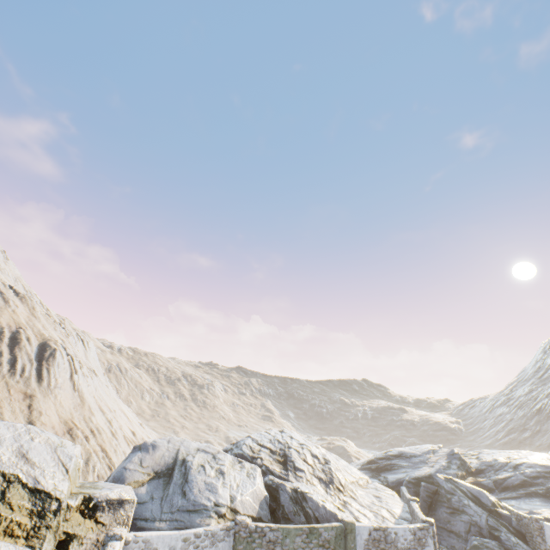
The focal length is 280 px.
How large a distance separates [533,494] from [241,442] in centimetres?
2958

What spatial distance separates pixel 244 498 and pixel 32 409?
24739mm

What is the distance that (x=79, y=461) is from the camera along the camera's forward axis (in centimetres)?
1555

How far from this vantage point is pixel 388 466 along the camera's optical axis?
111 ft

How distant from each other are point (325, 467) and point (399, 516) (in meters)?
6.42

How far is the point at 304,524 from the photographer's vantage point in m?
16.8

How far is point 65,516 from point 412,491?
96.3 feet

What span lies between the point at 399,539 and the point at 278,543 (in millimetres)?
7614

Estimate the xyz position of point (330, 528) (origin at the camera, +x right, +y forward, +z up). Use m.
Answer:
(3.09, 15.33, -14.11)

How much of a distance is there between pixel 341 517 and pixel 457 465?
23332 millimetres

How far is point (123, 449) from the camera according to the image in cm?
3222

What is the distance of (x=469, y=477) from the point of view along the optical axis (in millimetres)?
30906

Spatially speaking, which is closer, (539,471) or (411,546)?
(411,546)

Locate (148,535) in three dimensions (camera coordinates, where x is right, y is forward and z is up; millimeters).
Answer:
(-5556, 12055, -11433)

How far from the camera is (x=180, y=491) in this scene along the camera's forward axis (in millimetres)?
15773

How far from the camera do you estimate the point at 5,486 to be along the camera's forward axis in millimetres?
10352

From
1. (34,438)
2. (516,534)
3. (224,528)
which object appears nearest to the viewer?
(34,438)

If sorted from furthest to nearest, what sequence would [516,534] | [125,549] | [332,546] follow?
[516,534] → [332,546] → [125,549]

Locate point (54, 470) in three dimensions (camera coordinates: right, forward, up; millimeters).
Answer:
(-9681, 12078, -8587)

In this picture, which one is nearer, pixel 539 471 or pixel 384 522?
pixel 384 522

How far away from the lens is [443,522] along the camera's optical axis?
2356 cm

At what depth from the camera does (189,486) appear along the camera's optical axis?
15.9 meters

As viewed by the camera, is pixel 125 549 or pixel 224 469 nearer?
pixel 125 549
